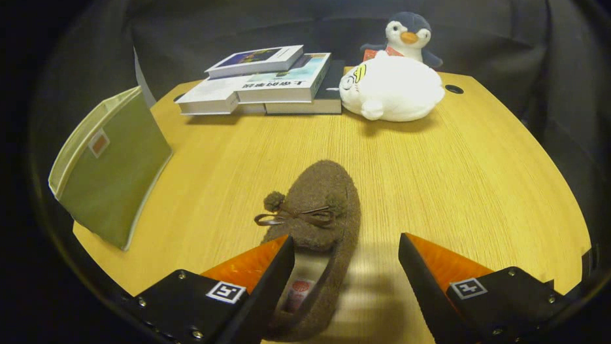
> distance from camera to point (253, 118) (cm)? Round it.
~42 cm
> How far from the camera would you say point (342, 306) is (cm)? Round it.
~17 cm
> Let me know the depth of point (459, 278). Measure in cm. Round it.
~7 cm
